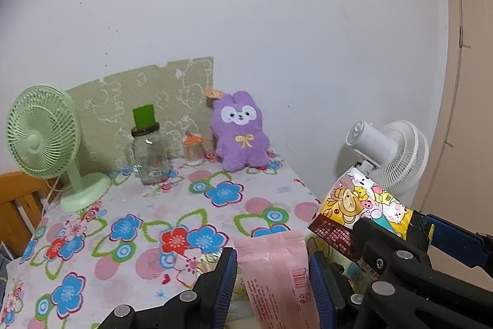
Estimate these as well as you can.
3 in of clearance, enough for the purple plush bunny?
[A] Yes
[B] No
B
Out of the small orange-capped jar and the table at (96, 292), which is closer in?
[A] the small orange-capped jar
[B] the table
B
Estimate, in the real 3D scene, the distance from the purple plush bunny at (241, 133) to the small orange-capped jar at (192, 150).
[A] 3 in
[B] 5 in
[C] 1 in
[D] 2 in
B
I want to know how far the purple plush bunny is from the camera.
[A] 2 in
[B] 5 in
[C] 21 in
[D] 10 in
C
